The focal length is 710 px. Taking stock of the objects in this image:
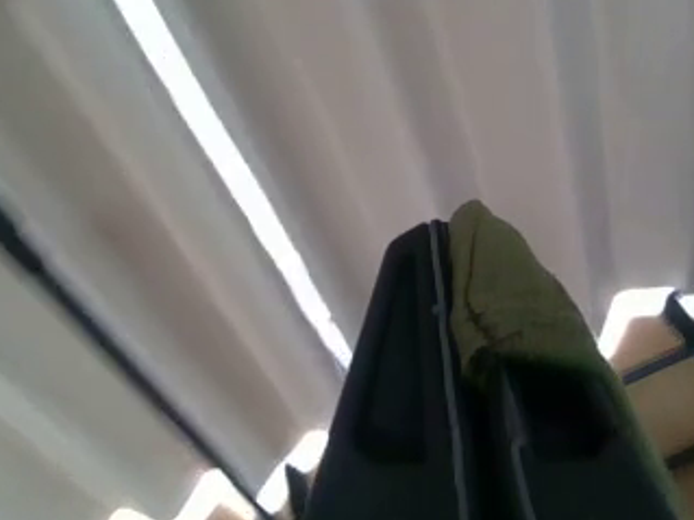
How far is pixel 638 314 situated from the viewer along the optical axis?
4.052ft

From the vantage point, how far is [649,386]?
115.5 centimetres

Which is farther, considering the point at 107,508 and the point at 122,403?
the point at 107,508

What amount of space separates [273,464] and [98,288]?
52.8 centimetres

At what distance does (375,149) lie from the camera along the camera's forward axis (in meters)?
0.86

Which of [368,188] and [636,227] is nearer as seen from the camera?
[368,188]

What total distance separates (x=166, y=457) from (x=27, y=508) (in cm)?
23.8

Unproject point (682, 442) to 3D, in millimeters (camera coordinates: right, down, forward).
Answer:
(526, 287, 1083)

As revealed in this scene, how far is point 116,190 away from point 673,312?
0.92 metres

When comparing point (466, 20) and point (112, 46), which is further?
point (466, 20)

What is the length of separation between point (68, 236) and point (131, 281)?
0.11 m

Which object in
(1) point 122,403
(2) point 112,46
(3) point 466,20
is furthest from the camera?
(1) point 122,403

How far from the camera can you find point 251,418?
1.17 m

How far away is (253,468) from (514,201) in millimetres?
633

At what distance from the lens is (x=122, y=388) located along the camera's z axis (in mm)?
1060

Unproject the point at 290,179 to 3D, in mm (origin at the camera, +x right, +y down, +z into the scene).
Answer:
(-65, -94, 843)

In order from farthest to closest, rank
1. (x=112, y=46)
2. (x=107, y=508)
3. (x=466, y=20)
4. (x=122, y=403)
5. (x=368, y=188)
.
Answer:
(x=107, y=508) > (x=122, y=403) > (x=368, y=188) > (x=466, y=20) > (x=112, y=46)

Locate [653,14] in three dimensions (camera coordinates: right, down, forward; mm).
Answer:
(364, -292, 829)

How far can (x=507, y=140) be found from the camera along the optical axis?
0.91m

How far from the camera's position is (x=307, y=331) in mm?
1012

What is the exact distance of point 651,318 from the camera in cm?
123.0

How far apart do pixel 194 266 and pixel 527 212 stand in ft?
1.51

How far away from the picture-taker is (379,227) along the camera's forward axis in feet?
3.17
